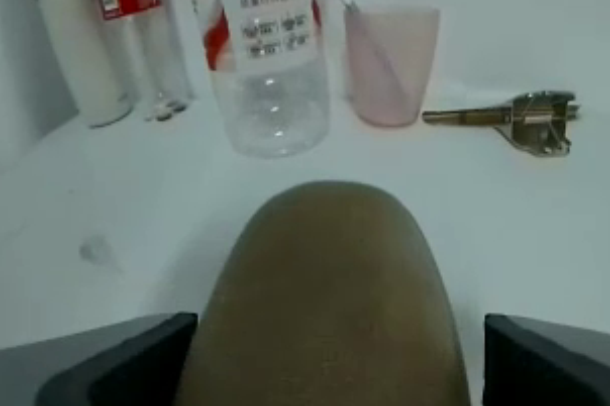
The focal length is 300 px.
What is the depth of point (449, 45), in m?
0.272
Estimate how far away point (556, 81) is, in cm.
26.7
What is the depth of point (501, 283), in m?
0.143
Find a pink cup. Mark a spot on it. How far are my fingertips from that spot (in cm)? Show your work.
Where the fingertips would meet: at (318, 310), depth ≈ 10.7 cm
Pink cup: at (388, 43), depth ≈ 22.3 cm
Ahead = object depth − fingertip depth = 22.3 − 10.7 = 11.6 cm
Right of the fingertips ≈ 4.6 cm
Down from the fingertips ≈ -14.8 cm
Straight-line distance = √(ahead² + right² + down²) = √(11.6² + 4.6² + (-14.8)²) = 19.4 cm
